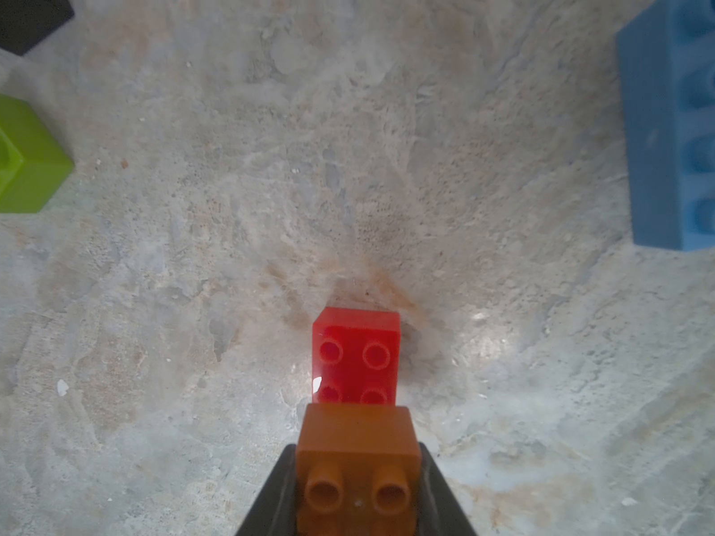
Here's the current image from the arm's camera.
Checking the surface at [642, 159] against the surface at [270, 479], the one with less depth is the surface at [270, 479].
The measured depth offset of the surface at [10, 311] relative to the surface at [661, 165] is 6.2 centimetres.
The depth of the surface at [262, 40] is 11.6 centimetres.
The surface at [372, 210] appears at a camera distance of 12.0 centimetres.
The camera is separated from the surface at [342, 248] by 12.5 centimetres.
